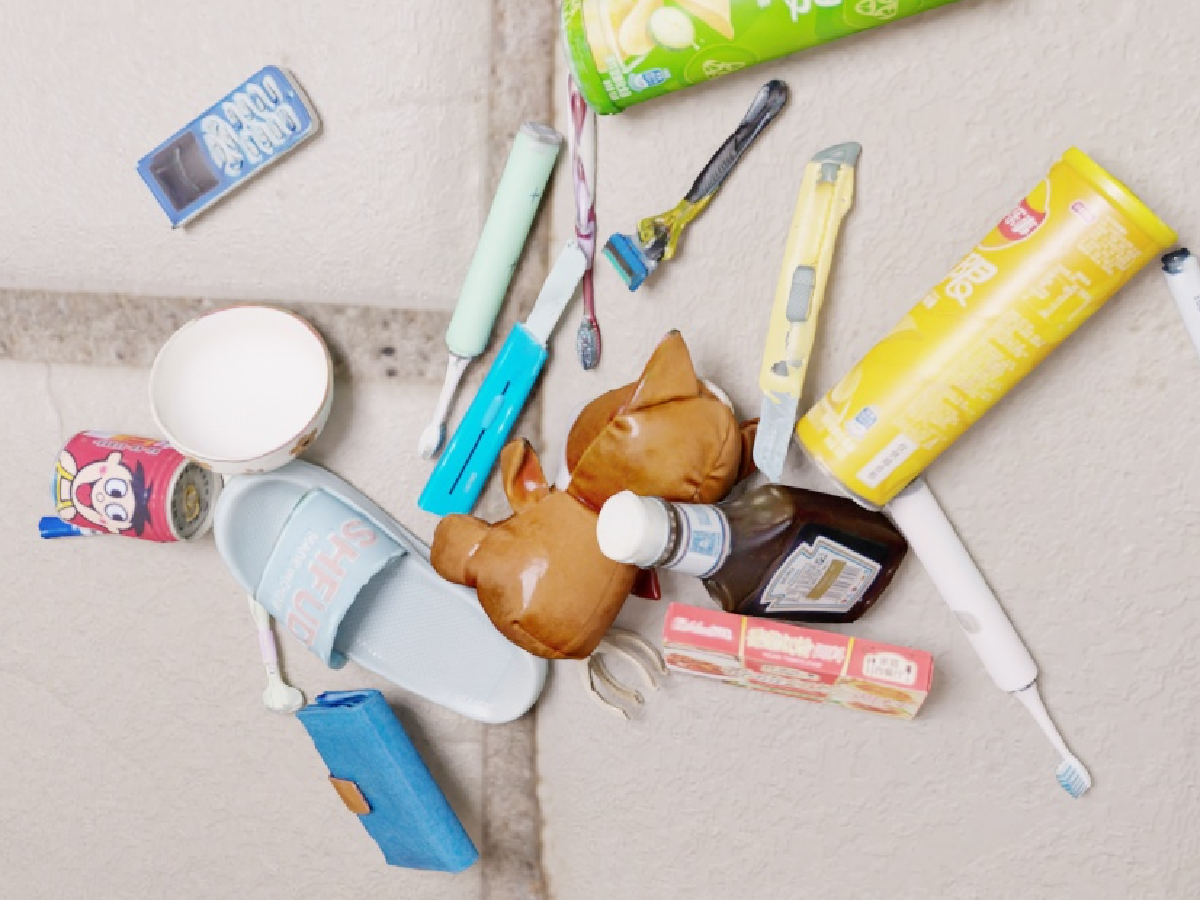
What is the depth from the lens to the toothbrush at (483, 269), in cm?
81.2
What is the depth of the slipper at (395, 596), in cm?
86.0
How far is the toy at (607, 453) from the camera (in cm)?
78.0
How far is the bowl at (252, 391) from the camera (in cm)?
84.1
